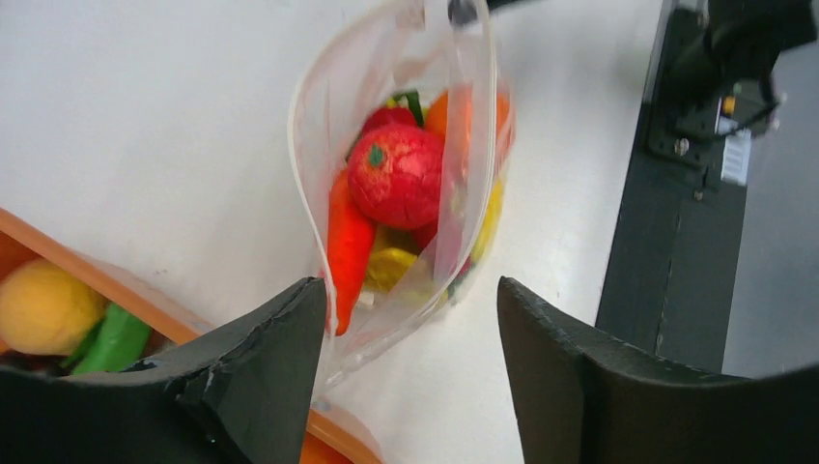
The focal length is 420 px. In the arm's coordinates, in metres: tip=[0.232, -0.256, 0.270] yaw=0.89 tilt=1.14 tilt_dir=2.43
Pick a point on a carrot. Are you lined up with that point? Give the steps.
Carrot: pixel (351, 243)
Going straight down, the gripper lands at: (397, 324)
Gap right in the picture ≈ -0.033 m
Gap up in the picture ≈ 0.043 m
Picture right, in the arm's axes = (cos(yaw), sin(yaw)) = (cos(0.89), sin(0.89)) = (0.629, 0.777)
Picture up, in the arm's axes = (-sin(yaw), cos(yaw)) = (-0.777, 0.629)
Move = gap right * picture right + gap up * picture up = -0.033 * (0.629, 0.777) + 0.043 * (-0.777, 0.629) = (-0.054, 0.001) m
Goal = tip + move = (0.232, -0.256) + (-0.054, 0.001) = (0.178, -0.255) m
Distance to move = sqrt((-0.054)^2 + 0.001^2) = 0.054 m
Lined up (within 0.02 m)? 0.054 >= 0.02, so no
